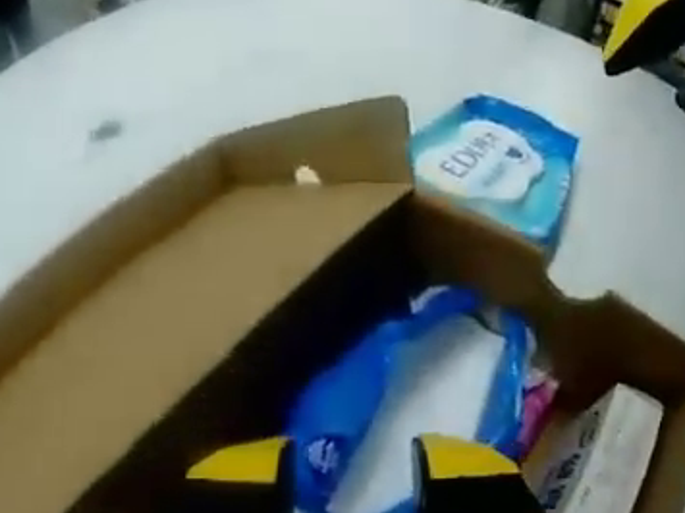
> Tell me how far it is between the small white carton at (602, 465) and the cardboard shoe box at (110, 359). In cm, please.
About 19.4 centimeters, straight-line.
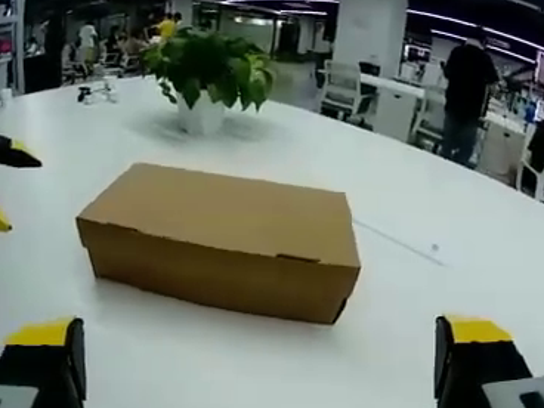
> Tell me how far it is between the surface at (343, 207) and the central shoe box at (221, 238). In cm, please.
About 16.0 centimeters, straight-line.
